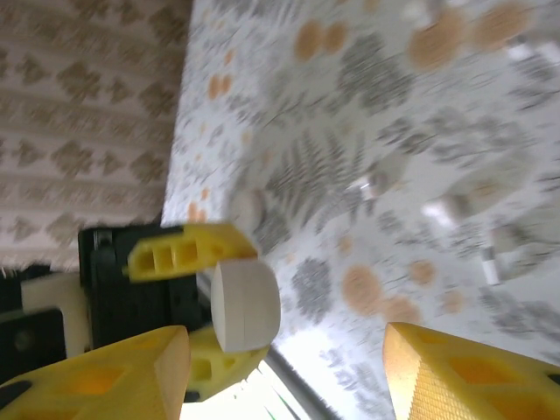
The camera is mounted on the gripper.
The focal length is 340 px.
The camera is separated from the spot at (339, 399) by 29.3 centimetres.
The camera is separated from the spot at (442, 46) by 23.2 centimetres.
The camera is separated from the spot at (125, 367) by 7.0 centimetres.
